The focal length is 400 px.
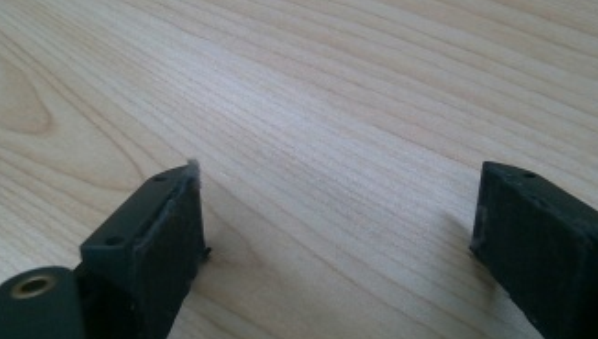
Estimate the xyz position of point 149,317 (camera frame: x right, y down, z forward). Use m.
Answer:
(-0.024, 0.024, 0.065)

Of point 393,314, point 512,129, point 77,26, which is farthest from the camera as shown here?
point 77,26

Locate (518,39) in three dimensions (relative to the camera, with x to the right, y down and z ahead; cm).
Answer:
(8.2, -4.9, 14.5)

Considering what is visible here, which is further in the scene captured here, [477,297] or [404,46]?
[404,46]

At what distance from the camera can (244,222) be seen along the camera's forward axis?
0.367 ft

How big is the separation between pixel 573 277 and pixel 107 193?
0.113m

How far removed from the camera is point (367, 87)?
0.442 ft

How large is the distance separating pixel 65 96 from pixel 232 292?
88 mm

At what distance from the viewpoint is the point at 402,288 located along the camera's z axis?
0.103m

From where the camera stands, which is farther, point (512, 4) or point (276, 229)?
point (512, 4)

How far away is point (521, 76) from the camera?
5.39 inches

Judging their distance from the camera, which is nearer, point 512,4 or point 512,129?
point 512,129

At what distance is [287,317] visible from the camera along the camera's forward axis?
10.0cm

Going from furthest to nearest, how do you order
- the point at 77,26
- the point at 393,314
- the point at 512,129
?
the point at 77,26 > the point at 512,129 > the point at 393,314

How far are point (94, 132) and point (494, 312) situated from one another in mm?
126

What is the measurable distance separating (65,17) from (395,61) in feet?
0.414

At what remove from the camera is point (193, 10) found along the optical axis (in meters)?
0.153

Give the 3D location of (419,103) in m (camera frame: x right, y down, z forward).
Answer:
(0.040, -0.022, 0.131)

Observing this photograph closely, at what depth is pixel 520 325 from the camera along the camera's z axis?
0.098 meters

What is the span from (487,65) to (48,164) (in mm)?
148

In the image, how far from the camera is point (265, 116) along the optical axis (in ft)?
0.423

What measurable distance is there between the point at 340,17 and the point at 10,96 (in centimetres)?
11.9

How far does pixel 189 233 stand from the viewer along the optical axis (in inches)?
3.28
